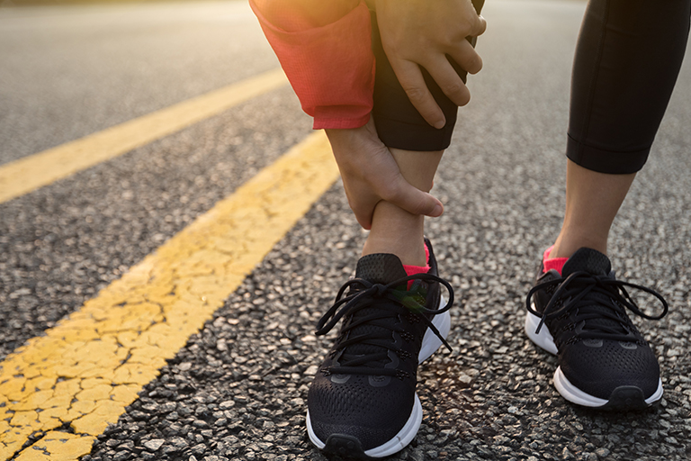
[request] I'd like to know the width of the shoe toe cap seen at x=358, y=411. Use centimetres.
[reply] 8.7 cm
[request] Where along the depth axis is the shoe toe cap seen at x=358, y=411, counting from the camera (centimetres)?
[reply] 63.7 cm
[request] what length is the shoelace bow seen at x=580, y=300
Use centimetres.
[reply] 13.9 cm
